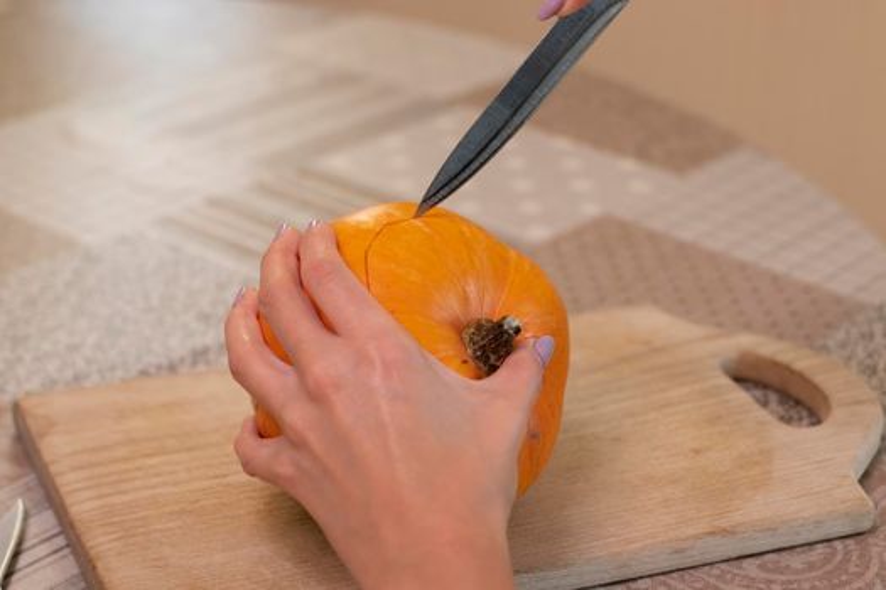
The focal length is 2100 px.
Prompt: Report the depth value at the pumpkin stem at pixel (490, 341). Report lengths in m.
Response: 1.00

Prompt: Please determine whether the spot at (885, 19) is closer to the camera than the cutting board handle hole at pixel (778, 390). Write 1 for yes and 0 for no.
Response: 0

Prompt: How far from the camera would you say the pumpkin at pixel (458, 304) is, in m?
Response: 1.02

